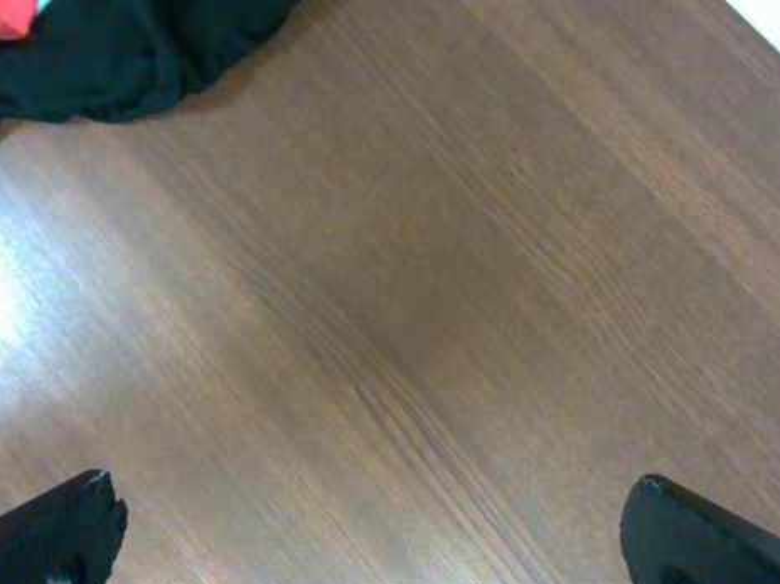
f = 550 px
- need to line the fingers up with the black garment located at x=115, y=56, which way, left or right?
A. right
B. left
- B
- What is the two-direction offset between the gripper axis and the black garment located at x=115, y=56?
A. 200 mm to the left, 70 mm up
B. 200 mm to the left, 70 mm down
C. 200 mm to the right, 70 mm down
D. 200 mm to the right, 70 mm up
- A
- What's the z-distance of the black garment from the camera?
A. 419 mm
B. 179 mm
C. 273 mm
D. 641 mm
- A
